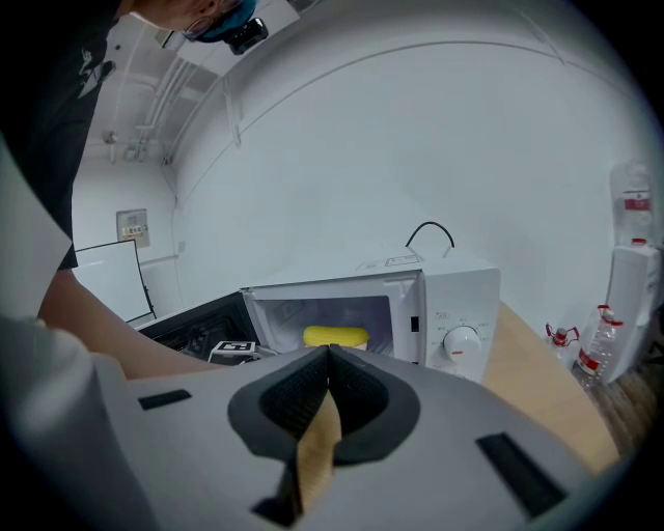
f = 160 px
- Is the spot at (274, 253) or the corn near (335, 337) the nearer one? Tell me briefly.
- the corn near (335, 337)
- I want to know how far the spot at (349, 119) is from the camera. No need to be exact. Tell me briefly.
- Looks like 0.59 m.
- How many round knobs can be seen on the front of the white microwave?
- There is one round knob.
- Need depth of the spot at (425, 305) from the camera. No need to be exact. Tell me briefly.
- Roughly 0.14 m.
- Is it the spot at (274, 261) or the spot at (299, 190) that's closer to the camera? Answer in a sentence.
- The spot at (299, 190) is closer to the camera.
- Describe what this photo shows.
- A gripper is in front of a white appliance with an open door, set on a light wooden table in a white-walled room. A person in a dark top leans in from the left, and large clear bottles are in the background on the right. A whiteboard can also be seen on the left.
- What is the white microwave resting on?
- It is resting on a light wooden table.
